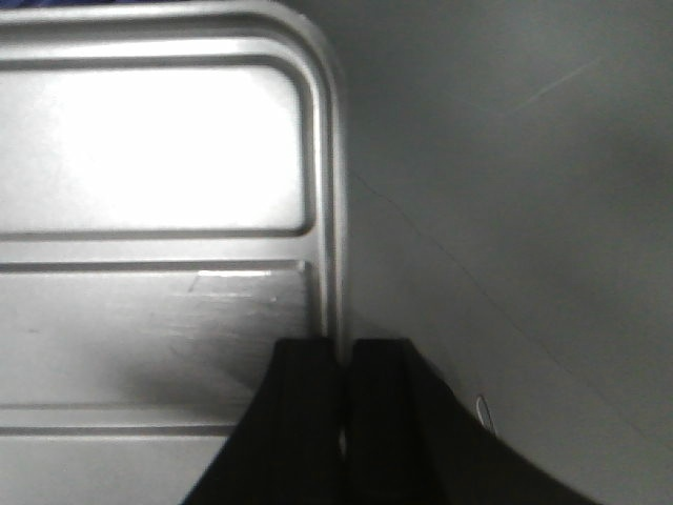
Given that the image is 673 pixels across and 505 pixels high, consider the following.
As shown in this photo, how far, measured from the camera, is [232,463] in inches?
2.91

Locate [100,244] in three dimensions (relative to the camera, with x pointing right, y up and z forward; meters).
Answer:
(-0.054, -0.002, 0.120)

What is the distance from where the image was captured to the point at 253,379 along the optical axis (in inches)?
5.07

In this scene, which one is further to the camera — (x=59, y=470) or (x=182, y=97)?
(x=59, y=470)

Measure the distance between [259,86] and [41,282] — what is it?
71mm

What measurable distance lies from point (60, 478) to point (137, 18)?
0.117 meters

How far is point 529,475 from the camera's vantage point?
2.65 inches

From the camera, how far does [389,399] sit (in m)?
0.094

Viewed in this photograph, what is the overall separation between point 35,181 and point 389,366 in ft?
0.294

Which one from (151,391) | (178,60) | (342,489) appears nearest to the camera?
(342,489)

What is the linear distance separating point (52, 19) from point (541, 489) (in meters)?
0.115

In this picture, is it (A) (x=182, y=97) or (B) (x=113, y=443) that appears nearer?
(A) (x=182, y=97)

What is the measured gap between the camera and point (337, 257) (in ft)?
0.379

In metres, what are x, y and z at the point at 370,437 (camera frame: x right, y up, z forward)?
(0.006, -0.033, 0.086)

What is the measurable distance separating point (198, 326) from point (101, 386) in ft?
0.101

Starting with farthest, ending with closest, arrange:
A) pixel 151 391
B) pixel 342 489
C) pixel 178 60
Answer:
pixel 151 391 > pixel 178 60 > pixel 342 489

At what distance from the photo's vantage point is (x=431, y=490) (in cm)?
7.0

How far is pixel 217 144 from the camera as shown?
113mm

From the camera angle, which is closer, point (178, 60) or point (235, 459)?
point (235, 459)

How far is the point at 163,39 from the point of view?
0.341 feet

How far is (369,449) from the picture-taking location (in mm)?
84

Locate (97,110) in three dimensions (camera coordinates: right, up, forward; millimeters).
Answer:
(-51, 27, 112)

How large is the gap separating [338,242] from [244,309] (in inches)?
1.14
